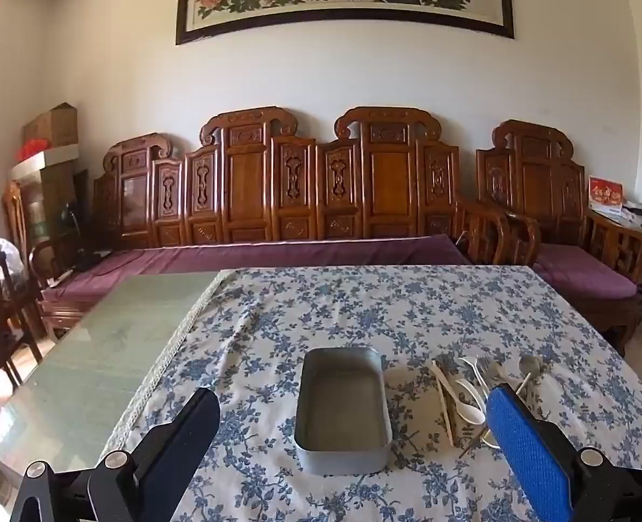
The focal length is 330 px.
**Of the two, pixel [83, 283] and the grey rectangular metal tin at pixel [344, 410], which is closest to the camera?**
The grey rectangular metal tin at pixel [344, 410].

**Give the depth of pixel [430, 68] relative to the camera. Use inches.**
55.4 inches.

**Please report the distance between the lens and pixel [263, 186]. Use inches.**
63.1 inches.

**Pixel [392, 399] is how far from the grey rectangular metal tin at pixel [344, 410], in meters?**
0.081 meters.

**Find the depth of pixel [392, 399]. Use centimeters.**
47.5 centimeters.

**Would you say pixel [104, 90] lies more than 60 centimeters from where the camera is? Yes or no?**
Yes.

